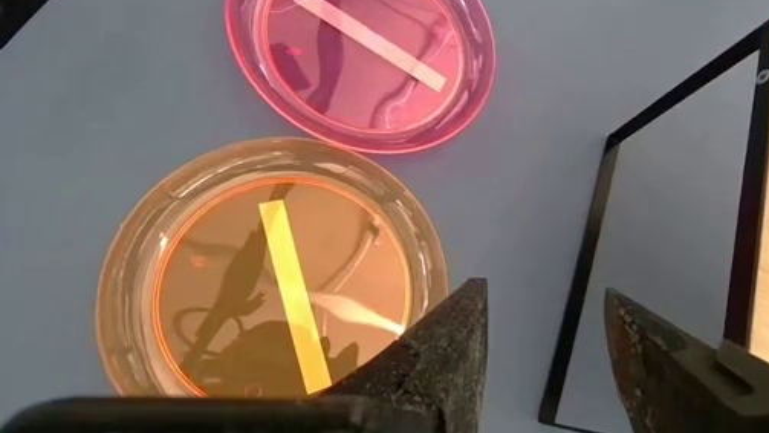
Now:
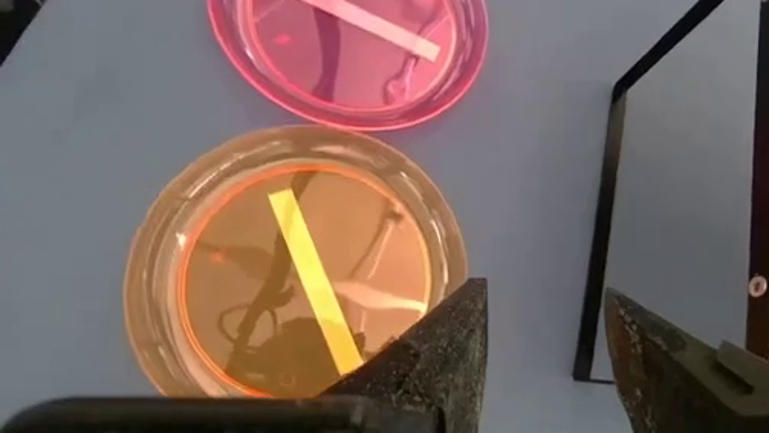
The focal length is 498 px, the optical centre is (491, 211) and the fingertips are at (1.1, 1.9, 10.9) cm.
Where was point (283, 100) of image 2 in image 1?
[286, 110]
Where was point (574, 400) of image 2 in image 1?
out of view
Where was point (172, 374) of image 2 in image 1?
[136, 378]
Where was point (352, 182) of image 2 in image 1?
[343, 200]
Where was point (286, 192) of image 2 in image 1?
[277, 202]
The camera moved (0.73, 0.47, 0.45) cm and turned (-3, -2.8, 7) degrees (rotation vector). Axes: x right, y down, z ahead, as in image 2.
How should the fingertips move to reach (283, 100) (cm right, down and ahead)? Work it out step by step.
Match in image 1: (286, 110)
Lens distortion: small
Without the rotation = (286, 110) rotated by (3, 2.8, -7) degrees = (300, 109)
Parallax in x = 300 - 283 = 17 px
Pixels from centre = 300 - 491 = -191 px
Depth = (focal length * move right - pixels from centre * move ahead) / parallax = (498 * 0.73 - (-191) * 0.45) / 17 = (363.54 - (-85.95)) / 17 = 449.49 / 17 = 26.4 cm
Right of the camera ~ -11.2 cm
Down from the camera ~ -6.0 cm
From the fingertips = (right, down, depth) - fingertips = (-11.2, -6.0, 26.4) - (1.1, 1.9, 10.9) = (-12.3, -7.9, 15.5) cm
Between the fingers? no
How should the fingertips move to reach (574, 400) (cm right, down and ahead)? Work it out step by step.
Match in image 1: out of view, so can't triangulate
Depth by eye ~ 27.8 cm
Right of the camera = (x - centre x) * depth / focal length = (574 - 491) * 27.8 / 498 = 4.6 cm
Down from the camera = (y - centre y) * depth / focal length = (400 - 211) * 27.8 / 498 = 10.6 cm
From the fingertips = (right, down, depth) - fingertips = (4.6, 10.6, 27.8) - (1.1, 1.9, 10.9) = (3.5, 8.7, 16.9) cm
Between the fingers? no
